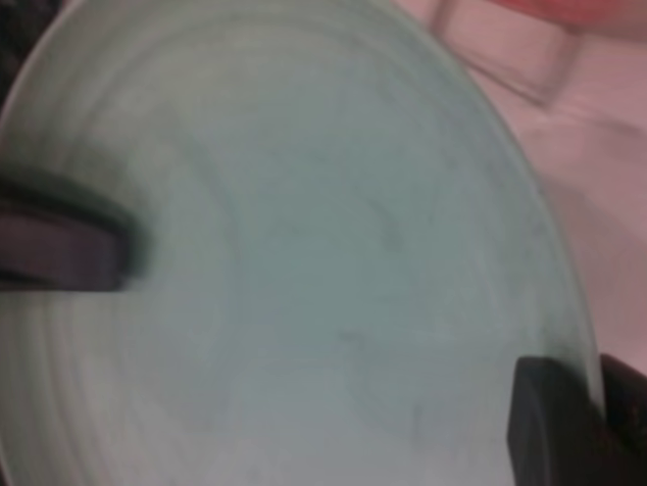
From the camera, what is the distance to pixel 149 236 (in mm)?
190

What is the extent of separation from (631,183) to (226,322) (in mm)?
194

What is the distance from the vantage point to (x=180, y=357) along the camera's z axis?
188 mm

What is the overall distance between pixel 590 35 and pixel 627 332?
0.454 ft

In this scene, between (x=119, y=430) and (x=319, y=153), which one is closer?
(x=319, y=153)

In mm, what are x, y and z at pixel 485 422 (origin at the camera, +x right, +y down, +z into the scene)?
(35, 38, 134)

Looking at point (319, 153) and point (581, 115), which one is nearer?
point (319, 153)

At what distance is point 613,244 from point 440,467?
0.580ft

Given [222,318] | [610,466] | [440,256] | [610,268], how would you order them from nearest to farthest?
[610,466], [440,256], [222,318], [610,268]

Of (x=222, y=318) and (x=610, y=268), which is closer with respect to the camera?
(x=222, y=318)

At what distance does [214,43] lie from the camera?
0.528 ft

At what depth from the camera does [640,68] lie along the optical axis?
0.910ft

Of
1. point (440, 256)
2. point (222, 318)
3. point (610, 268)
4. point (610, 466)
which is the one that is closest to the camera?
point (610, 466)

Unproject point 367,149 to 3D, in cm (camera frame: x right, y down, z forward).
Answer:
(1.0, -2.2, 14.7)

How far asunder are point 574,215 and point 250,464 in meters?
0.195

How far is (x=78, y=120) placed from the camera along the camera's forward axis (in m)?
0.188

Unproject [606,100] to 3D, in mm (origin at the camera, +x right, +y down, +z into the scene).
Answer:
(129, -65, 287)

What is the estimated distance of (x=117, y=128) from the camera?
0.186 m

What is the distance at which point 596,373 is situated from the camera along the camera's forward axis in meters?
0.117

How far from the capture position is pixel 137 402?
7.65 inches

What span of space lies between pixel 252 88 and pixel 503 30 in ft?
0.709

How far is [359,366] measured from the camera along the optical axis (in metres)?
0.155

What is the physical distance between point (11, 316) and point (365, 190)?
134 mm
